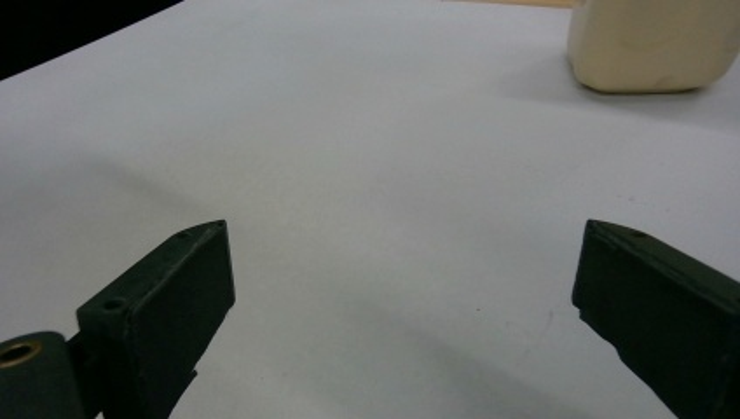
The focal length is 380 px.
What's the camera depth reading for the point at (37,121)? Maybe 0.341 m.
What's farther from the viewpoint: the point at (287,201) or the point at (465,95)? The point at (465,95).
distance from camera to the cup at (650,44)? That's 0.208 m.
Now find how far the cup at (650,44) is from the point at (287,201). That's roughly 0.220 m.
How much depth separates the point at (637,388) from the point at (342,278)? Something like 0.049 m.
